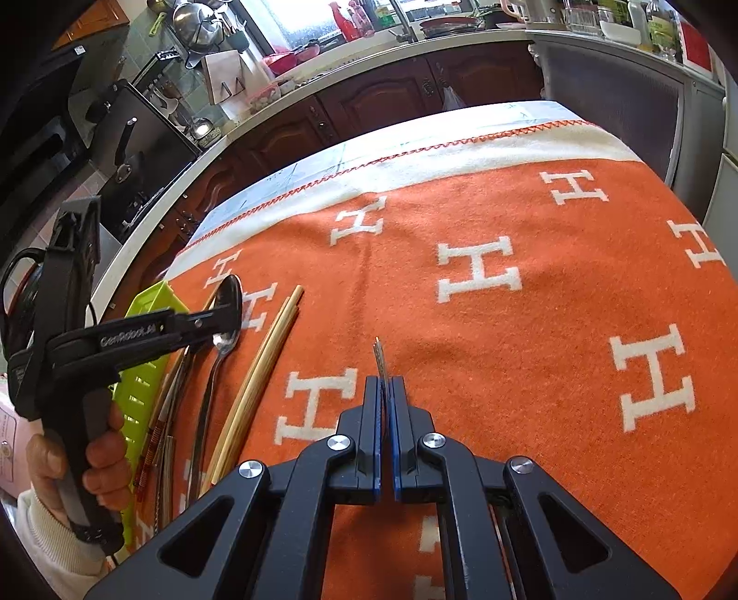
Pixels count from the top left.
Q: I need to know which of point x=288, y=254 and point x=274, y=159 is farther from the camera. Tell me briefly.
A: Of point x=288, y=254 and point x=274, y=159, the one sitting further away is point x=274, y=159.
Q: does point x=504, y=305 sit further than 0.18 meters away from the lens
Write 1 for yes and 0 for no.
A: 0
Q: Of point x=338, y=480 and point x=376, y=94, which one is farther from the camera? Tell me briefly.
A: Comparing how far point x=376, y=94 and point x=338, y=480 are from the camera, the farther is point x=376, y=94.
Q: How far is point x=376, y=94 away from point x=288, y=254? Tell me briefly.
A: Point x=376, y=94 and point x=288, y=254 are 0.780 meters apart.
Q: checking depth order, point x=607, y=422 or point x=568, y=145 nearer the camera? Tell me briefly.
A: Measured from the camera, the closer of point x=607, y=422 and point x=568, y=145 is point x=607, y=422.
